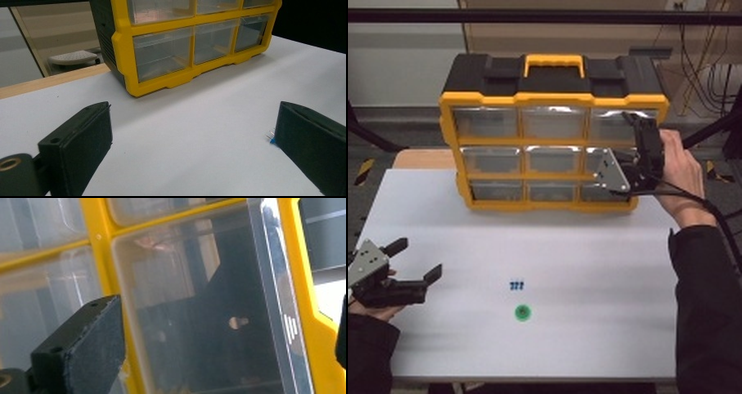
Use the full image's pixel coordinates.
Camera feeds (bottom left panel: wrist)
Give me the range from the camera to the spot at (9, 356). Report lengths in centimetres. about 18.5 centimetres
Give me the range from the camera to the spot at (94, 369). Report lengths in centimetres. about 8.3 centimetres
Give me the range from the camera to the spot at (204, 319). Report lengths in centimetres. about 14.2 centimetres
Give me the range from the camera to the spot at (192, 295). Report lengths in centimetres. about 14.3 centimetres
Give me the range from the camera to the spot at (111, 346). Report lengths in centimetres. about 9.4 centimetres
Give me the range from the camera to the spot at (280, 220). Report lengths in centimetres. about 12.0 centimetres
